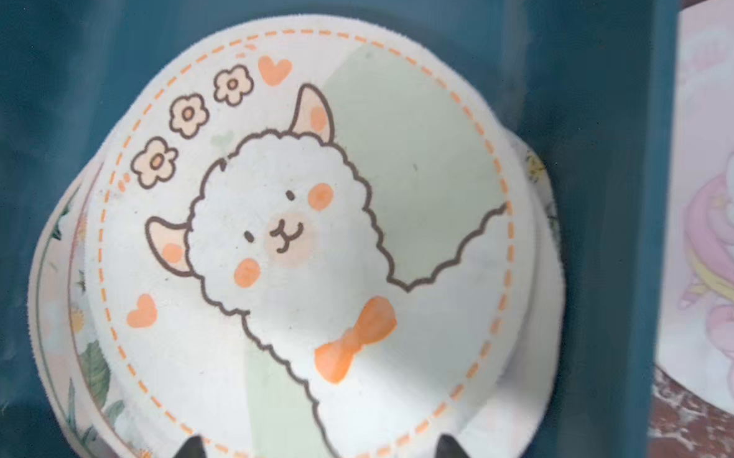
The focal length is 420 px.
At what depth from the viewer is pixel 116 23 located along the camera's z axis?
199 mm

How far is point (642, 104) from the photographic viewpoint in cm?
13.1

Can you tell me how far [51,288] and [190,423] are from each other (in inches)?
3.61

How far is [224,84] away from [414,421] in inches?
5.70

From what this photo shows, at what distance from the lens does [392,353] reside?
0.157 m

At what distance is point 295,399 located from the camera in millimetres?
157

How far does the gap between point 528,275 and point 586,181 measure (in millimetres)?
35

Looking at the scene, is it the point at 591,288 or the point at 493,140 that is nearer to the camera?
the point at 591,288

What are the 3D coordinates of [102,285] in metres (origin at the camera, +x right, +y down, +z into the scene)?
(-0.111, 0.022, 0.164)

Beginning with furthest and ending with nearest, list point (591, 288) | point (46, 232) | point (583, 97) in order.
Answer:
point (46, 232), point (583, 97), point (591, 288)

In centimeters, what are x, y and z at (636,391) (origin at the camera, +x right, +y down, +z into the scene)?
(6.9, 3.9, 11.9)

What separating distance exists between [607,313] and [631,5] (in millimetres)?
91

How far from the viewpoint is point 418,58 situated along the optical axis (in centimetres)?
17.4

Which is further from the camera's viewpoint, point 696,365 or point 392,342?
point 696,365

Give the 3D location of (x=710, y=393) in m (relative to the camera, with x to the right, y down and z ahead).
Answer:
(0.138, 0.062, 0.191)

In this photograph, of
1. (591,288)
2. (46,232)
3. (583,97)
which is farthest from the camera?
(46,232)

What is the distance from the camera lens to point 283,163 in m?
0.168

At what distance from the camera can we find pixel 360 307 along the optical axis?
0.160 metres

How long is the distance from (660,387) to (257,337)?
0.553 feet

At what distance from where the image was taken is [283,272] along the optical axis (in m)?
0.163

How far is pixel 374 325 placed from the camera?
15.9 centimetres
